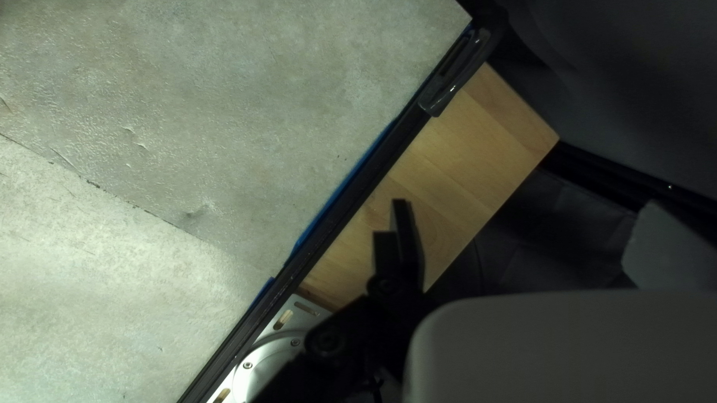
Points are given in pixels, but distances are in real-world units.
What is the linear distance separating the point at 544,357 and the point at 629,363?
0.014m

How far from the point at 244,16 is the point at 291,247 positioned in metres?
0.208

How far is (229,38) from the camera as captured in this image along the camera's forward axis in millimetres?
314

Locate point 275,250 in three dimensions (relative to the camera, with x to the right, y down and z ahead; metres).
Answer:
(-0.082, 0.049, 0.390)

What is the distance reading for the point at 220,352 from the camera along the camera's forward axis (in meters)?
0.413

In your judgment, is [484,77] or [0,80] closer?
[0,80]

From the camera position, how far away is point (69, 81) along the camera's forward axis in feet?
0.994

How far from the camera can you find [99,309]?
0.376m

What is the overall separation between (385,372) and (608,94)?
0.302m

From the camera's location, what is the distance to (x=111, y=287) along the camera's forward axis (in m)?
0.371

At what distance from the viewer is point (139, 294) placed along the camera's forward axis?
14.93 inches

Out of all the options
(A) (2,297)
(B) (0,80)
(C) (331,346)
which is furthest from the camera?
(A) (2,297)

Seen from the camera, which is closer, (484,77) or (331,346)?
(331,346)

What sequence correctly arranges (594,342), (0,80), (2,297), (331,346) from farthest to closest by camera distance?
(2,297), (0,80), (331,346), (594,342)

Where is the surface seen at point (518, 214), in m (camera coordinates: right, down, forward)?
(0.525, 0.045, 1.308)

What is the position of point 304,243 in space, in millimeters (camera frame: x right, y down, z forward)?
(-52, 41, 385)

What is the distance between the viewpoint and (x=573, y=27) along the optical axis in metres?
0.282

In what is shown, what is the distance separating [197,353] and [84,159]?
0.725ft

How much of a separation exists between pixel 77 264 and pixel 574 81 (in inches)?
17.93

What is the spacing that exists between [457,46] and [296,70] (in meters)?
0.142

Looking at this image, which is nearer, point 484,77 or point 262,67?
point 262,67

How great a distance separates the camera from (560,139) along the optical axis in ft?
1.361

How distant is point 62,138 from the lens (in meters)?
0.316
